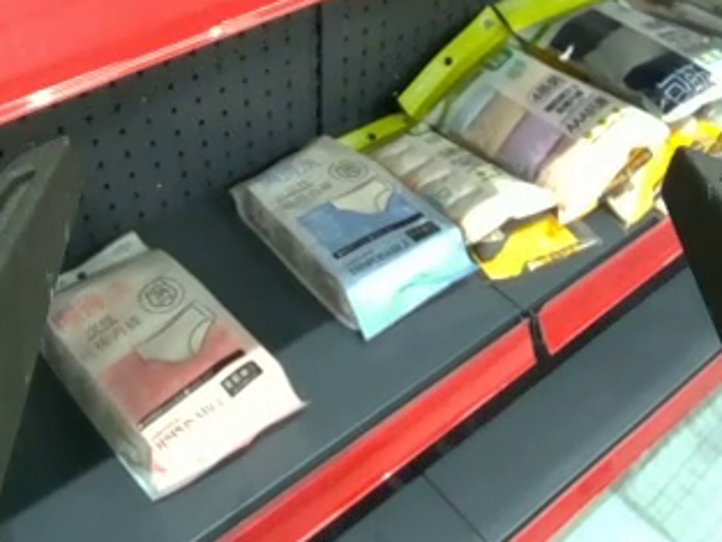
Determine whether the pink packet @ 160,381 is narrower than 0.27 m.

Yes.

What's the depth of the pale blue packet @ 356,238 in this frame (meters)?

About 0.652 m.

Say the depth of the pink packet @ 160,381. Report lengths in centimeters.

About 56.6 cm.

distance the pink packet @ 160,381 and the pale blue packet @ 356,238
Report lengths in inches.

About 7.9 in.

